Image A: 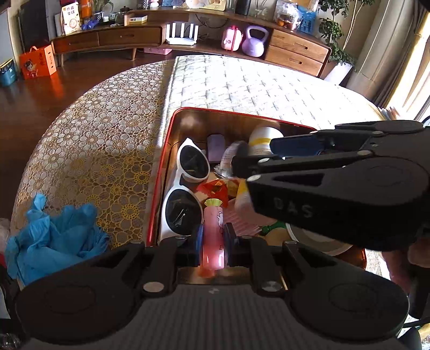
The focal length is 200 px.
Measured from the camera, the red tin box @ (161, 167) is 15.3 centimetres away.
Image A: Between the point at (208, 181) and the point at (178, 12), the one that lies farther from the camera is the point at (178, 12).
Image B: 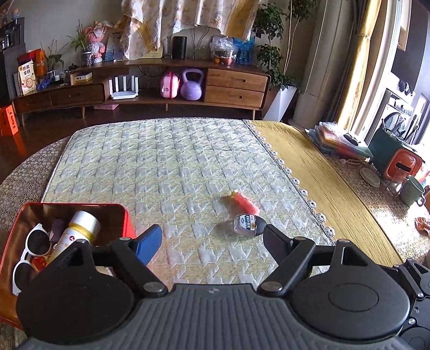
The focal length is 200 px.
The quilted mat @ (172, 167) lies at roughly 39.7 centimetres from the camera.
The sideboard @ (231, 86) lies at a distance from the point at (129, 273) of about 161.8 centimetres.
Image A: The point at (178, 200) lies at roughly 17.5 centimetres from the camera.
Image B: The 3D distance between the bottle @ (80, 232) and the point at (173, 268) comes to 12.9 centimetres.
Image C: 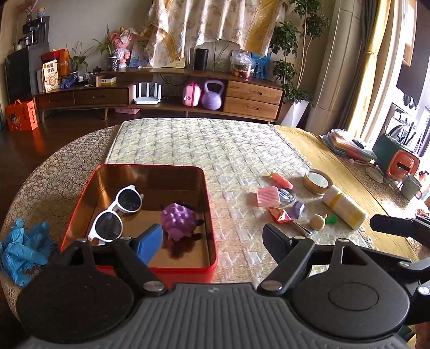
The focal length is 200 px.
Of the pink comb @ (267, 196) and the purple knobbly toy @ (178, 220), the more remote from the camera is the pink comb.
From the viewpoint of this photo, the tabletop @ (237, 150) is 51.5 centimetres away.
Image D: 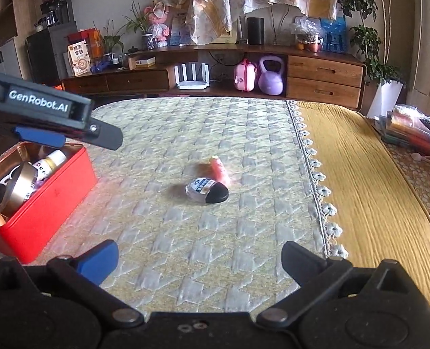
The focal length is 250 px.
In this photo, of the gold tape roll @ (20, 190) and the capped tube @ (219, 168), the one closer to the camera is the gold tape roll.
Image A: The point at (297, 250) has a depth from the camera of 8.3 centimetres.
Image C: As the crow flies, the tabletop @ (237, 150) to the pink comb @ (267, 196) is 18.7 centimetres.
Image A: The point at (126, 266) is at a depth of 6.7 centimetres.
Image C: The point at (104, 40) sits 139.0 centimetres from the camera.
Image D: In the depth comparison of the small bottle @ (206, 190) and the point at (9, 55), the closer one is the small bottle @ (206, 190).
